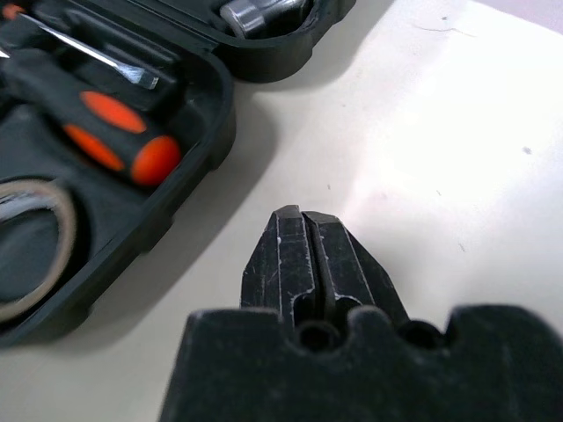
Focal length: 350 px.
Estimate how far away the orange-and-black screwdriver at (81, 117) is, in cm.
14.3
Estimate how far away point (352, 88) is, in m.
0.161
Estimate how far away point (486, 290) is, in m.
0.121
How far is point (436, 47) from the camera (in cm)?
16.3
